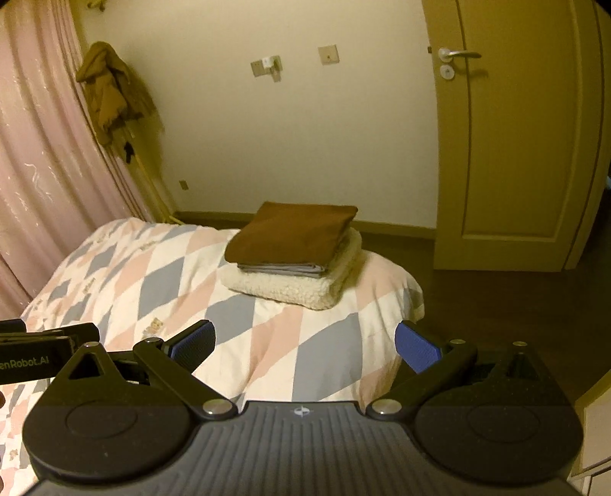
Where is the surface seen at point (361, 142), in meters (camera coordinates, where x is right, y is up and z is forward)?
(0.285, 0.628, 1.374)

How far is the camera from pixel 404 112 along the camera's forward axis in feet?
3.819

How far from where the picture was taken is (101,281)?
84.3 centimetres

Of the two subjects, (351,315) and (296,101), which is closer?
(351,315)

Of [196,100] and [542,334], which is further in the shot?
[196,100]

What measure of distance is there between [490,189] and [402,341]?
117.6 centimetres

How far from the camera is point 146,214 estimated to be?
201.3 cm

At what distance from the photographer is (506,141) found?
827 mm

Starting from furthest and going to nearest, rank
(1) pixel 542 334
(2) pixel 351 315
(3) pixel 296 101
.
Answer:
(3) pixel 296 101 > (1) pixel 542 334 > (2) pixel 351 315

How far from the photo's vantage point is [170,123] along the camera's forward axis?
5.710ft

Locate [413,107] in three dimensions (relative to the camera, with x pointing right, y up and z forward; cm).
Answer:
(49.8, 73.0, 112.5)

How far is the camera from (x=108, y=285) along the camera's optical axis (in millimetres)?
764

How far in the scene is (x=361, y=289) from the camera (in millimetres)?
582

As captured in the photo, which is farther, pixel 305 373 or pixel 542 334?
pixel 542 334

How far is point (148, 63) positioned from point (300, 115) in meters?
1.232

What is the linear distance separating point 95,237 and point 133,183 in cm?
85.6

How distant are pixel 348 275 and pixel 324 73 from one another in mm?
1106

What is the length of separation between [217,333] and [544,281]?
1462 millimetres

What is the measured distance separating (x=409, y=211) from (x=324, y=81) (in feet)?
2.775

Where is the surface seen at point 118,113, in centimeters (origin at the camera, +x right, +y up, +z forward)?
(-118.8, 94.8, 133.1)

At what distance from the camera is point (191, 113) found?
1627 millimetres

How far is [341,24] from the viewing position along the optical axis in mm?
958

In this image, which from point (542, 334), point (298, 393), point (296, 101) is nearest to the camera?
point (298, 393)
